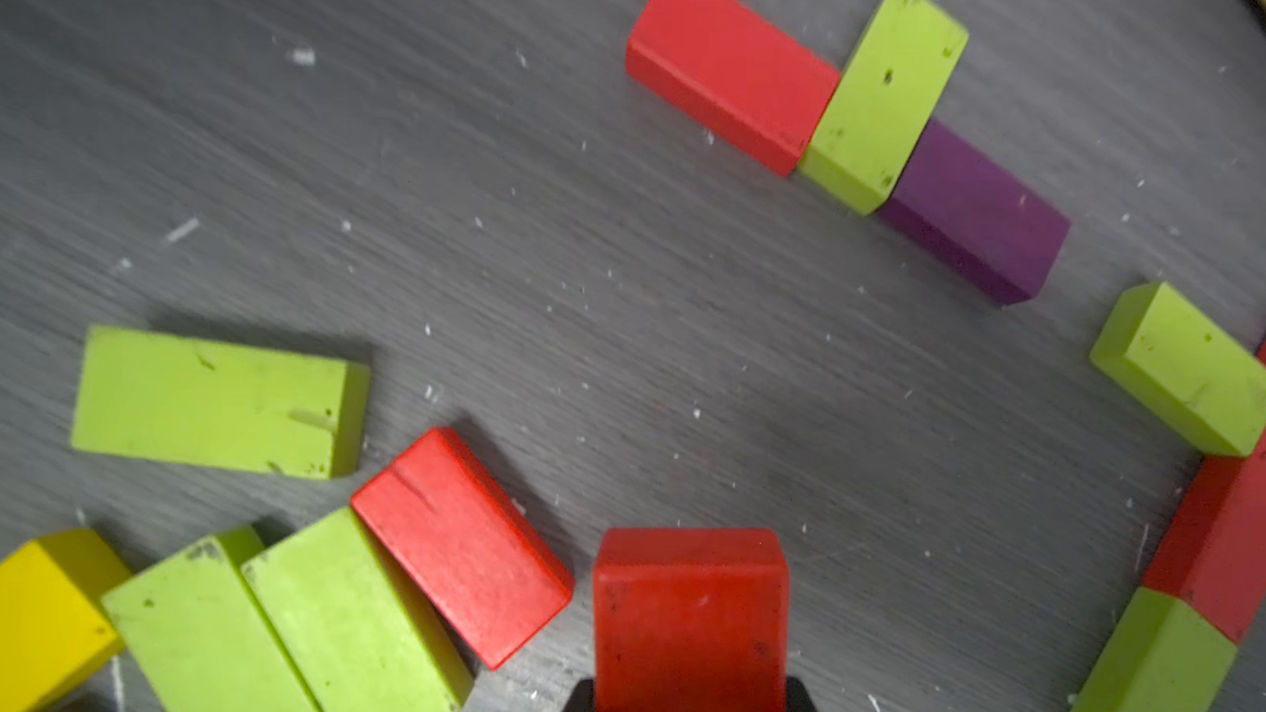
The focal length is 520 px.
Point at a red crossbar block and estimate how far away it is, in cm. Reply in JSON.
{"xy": [693, 590], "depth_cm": 7.7}
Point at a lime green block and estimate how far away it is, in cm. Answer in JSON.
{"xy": [187, 402], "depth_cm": 13.2}
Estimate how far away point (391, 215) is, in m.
0.152
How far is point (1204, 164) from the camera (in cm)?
19.1
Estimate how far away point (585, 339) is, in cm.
15.8
